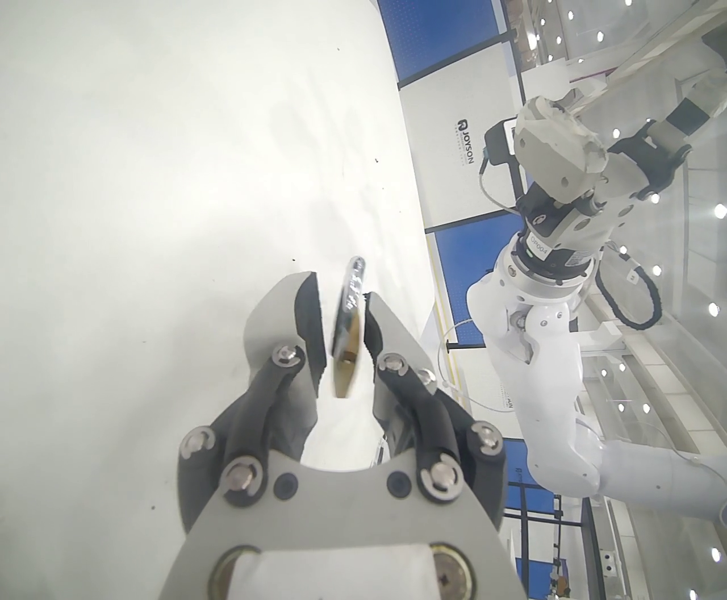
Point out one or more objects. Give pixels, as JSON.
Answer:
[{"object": "padlock", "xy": [346, 351]}]

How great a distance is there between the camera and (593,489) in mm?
376

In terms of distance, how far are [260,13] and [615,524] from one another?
17.987 feet

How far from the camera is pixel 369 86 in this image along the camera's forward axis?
394 millimetres

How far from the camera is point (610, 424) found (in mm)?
3815

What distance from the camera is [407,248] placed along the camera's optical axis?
480 mm

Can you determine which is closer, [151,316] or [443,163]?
[151,316]

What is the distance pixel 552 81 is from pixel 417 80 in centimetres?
287.5

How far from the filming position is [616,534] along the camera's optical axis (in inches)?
118.43

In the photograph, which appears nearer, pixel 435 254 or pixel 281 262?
pixel 281 262

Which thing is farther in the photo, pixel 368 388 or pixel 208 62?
pixel 368 388

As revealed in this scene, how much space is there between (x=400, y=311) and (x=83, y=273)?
359 millimetres

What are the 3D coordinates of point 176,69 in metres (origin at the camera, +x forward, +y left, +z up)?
(0.135, 0.094, 0.123)

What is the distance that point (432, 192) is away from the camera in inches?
115.28

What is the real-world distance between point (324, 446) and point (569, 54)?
6.134 m

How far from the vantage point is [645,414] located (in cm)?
358.6

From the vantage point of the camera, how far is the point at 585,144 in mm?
123

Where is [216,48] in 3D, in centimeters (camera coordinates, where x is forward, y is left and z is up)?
(15.9, 8.5, 15.8)
